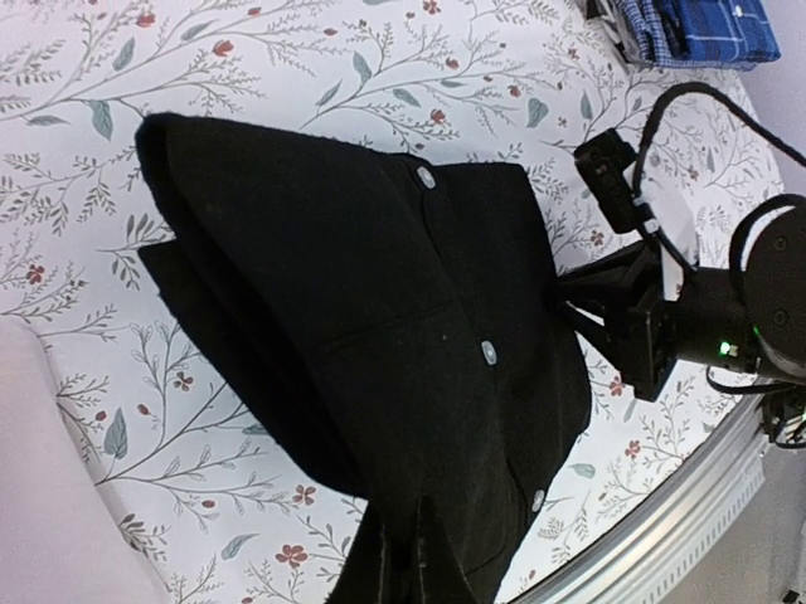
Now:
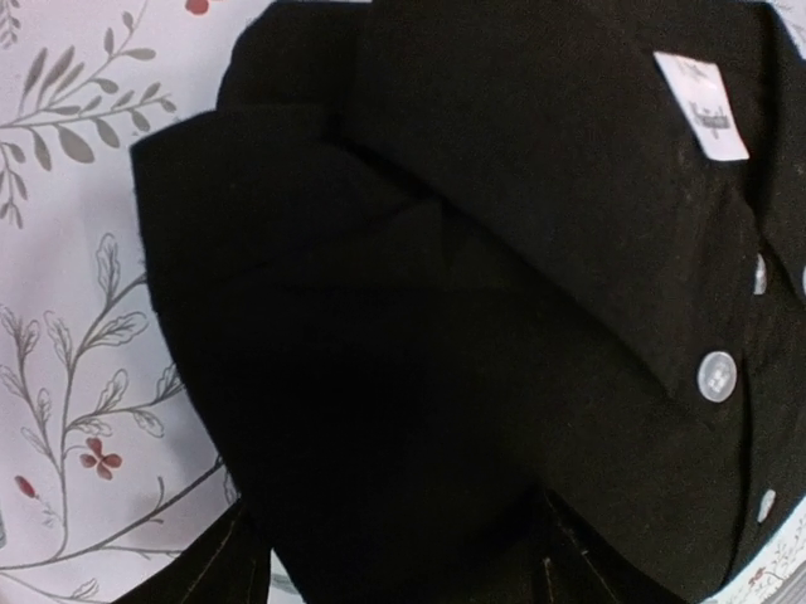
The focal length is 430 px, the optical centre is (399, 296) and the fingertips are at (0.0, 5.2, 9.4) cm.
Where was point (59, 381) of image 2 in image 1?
[163, 349]
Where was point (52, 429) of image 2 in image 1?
[159, 373]
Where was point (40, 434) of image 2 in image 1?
[153, 377]
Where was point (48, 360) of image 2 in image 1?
[157, 341]
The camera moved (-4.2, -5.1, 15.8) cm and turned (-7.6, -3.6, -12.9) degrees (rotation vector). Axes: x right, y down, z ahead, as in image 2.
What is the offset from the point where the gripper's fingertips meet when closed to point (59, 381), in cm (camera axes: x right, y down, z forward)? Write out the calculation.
Match in image 1: (163, 349)
Lens distortion: too large to triangulate
Depth ~ 8.4 cm
Right of the camera ~ -8.6 cm
Down from the camera ~ 2.2 cm
Offset = (right, down, depth) - fingertips = (-8.6, 2.2, 8.4) - (0.0, 5.2, 9.4) = (-8.6, -3.0, -1.0) cm
Would the fingertips close on that exact spot? no
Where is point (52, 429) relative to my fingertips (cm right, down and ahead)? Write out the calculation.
Match in image 1: (159, 373)
Lens distortion: too large to triangulate
Depth ~ 8.4 cm
Right of the camera ~ -9.2 cm
Down from the camera ~ 3.5 cm
Offset = (right, down, depth) - fingertips = (-9.2, 3.5, 8.4) - (0.0, 5.2, 9.4) = (-9.2, -1.7, -1.0) cm
Would the fingertips close on that exact spot? no
